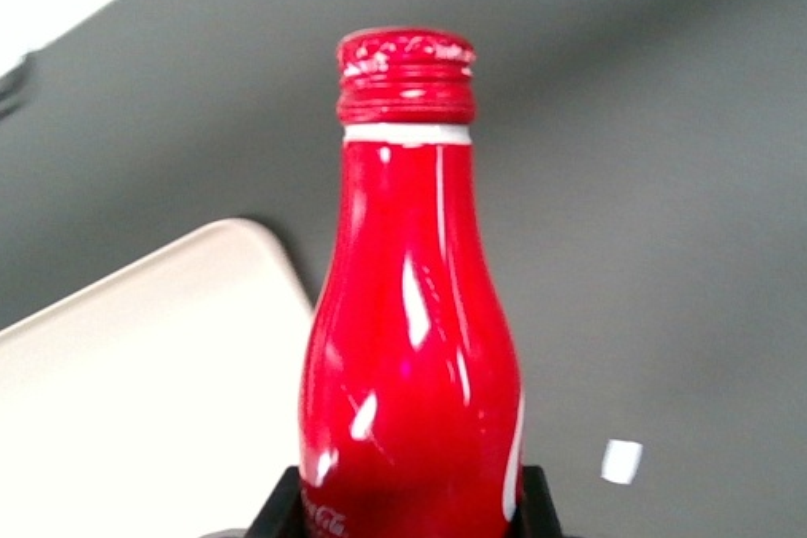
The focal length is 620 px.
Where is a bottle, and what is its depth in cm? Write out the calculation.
Pixel: (411, 392)
Opposite edges: (307, 347), (513, 347)
Span in pixels = 513 - 307 = 206 px
Physical span ≈ 4.3 cm
Distance = focal length * physical span / span in pixels = 620 * 4.3 / 206 = 12.9 cm
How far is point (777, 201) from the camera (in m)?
0.373
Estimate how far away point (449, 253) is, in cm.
12.1
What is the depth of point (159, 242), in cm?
40.6
